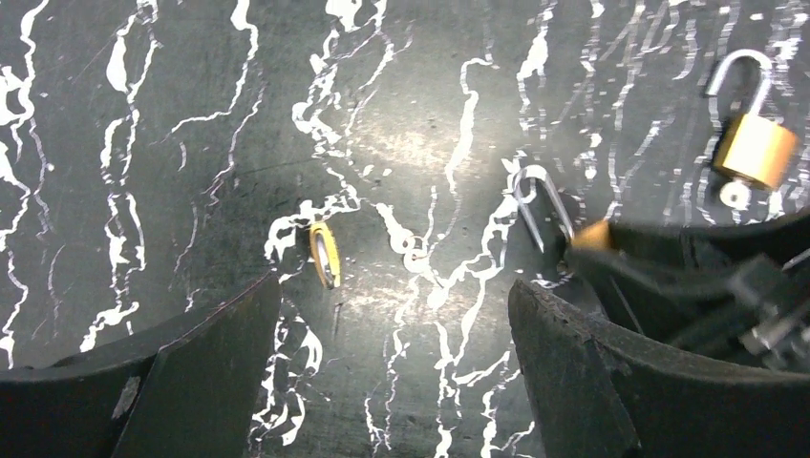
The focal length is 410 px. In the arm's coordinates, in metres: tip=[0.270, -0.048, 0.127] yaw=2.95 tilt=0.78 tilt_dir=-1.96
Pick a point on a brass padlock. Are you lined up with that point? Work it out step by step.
Brass padlock: pixel (757, 147)
Where the gripper would land if lowered straight down: (359, 241)
Gap right in the image ≈ 0.272 m
Gap up in the image ≈ 0.063 m
Image right, in the arm's axes = (cos(yaw), sin(yaw)) = (cos(2.95), sin(2.95)) = (-0.982, 0.190)
Image up, in the arm's axes = (-sin(yaw), cos(yaw)) = (-0.190, -0.982)
Move = gap right × image right + gap up × image up = 0.272 × (-0.982, 0.190) + 0.063 × (-0.190, -0.982) = (-0.279, -0.010) m
New position = tip + move = (0.270, -0.048) + (-0.279, -0.010) = (-0.009, -0.058) m
Length of the move = √((-0.279)² + (-0.010)²) = 0.279 m
Lined up (within 0.02 m)? 0.279 ≥ 0.02, so no
